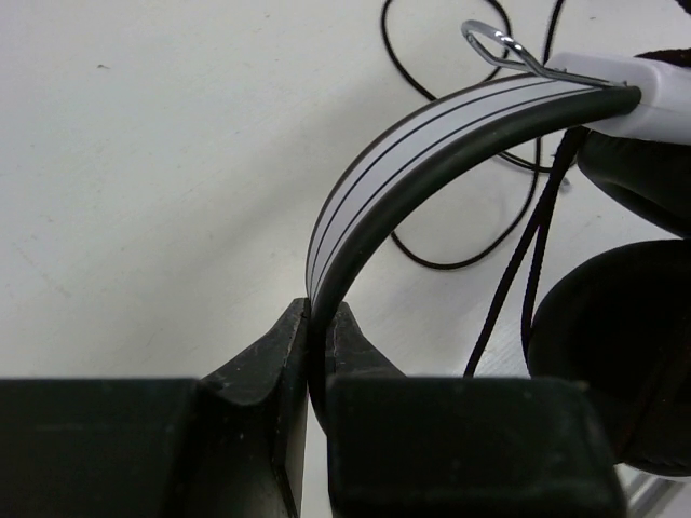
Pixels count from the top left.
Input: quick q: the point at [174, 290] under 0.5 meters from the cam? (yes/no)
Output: Yes
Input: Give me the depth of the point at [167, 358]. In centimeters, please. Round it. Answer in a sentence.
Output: The distance from the camera to the point at [167, 358] is 33 centimeters.
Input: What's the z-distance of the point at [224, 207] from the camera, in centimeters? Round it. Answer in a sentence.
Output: In camera coordinates, the point at [224, 207] has a depth of 35 centimeters.
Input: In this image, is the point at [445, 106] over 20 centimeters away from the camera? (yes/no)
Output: No
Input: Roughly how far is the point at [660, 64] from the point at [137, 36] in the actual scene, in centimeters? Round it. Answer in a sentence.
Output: From the point at [660, 64] to the point at [137, 36] it is 40 centimeters.
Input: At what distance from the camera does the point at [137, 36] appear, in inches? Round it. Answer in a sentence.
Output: The depth of the point at [137, 36] is 15 inches.
